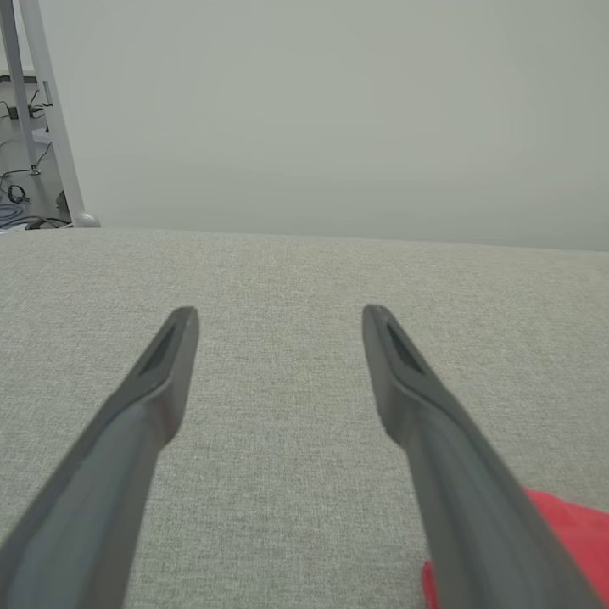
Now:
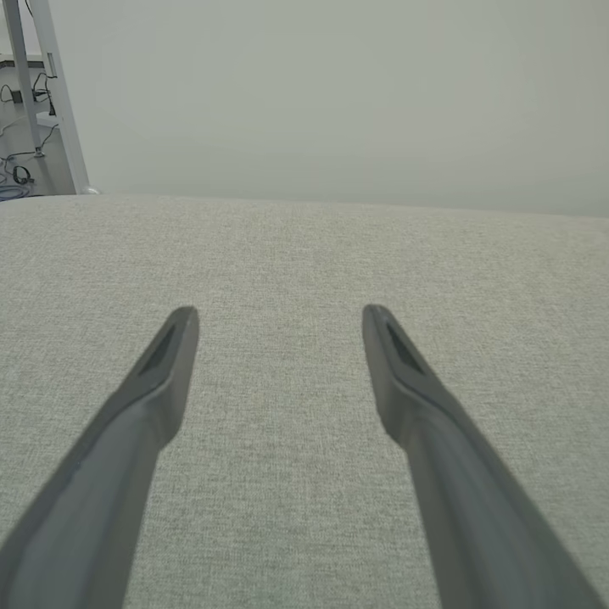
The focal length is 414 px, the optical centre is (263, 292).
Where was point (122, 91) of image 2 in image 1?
[117, 119]
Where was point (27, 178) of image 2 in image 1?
[22, 197]
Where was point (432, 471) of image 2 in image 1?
on the gripper
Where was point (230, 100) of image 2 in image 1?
[225, 130]
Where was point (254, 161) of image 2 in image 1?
[249, 189]
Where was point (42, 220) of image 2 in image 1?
[34, 259]
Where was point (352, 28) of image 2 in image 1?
[346, 61]
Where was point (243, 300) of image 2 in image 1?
[236, 351]
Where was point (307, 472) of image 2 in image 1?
[301, 547]
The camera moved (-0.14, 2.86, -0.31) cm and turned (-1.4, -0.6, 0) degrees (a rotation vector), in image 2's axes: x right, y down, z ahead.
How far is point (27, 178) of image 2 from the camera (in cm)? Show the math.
Match in image 1: (22, 197)
Lens distortion: small
With the camera's turn undone = (22, 197) rotated by (1.4, 0.6, 0) degrees = (26, 187)
Parallax in y = 187 - 178 = 9 px, too small to triangulate
Depth by eye ~ 136.1 cm
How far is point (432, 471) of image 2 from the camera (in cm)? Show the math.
Match in image 1: it moves with the camera, so can't triangulate
Depth by eye ~ 6.7 cm
